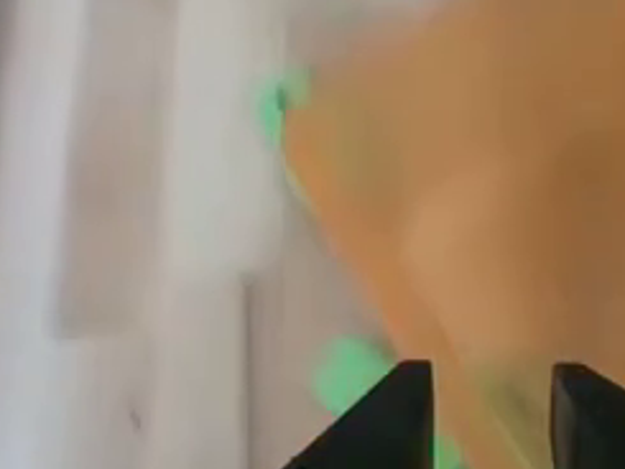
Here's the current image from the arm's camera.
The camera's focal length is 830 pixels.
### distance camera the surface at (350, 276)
0.263 m.

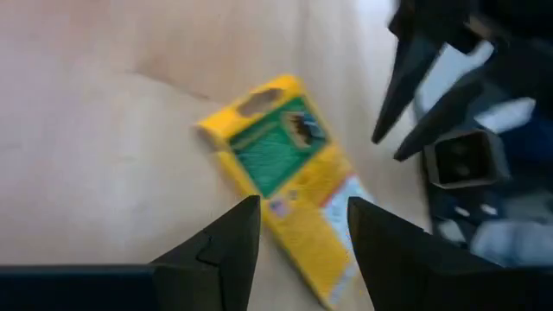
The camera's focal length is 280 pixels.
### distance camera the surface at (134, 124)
0.113 m.

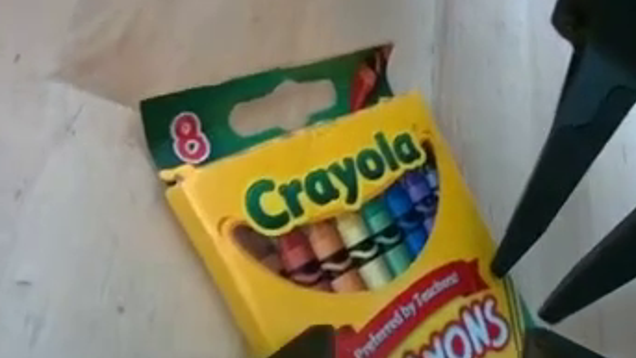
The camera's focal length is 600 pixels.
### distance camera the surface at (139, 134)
0.118 m.

